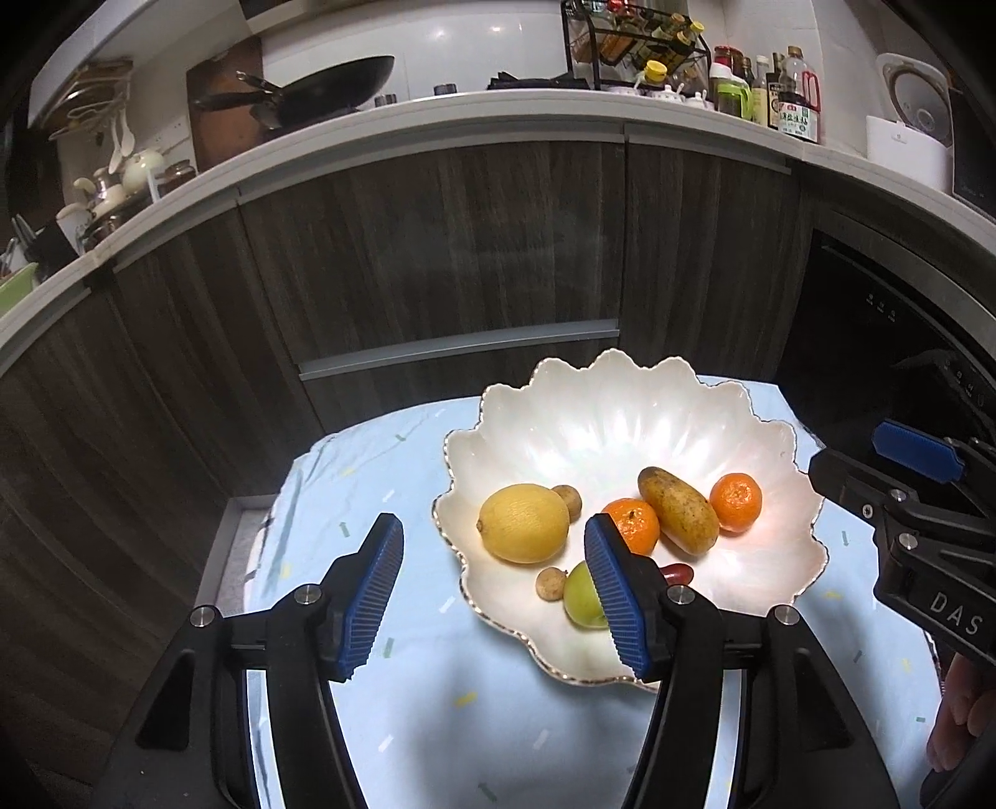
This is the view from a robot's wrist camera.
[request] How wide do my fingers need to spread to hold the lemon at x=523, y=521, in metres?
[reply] Approximately 0.059 m.
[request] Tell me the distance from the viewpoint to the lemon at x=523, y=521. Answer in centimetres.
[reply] Approximately 23.0 cm.
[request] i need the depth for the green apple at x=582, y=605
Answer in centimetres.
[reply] Approximately 19.9 cm.
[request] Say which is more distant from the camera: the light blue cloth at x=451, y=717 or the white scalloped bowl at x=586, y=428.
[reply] The white scalloped bowl.
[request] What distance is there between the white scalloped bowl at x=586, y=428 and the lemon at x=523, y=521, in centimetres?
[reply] Approximately 13.7 cm.
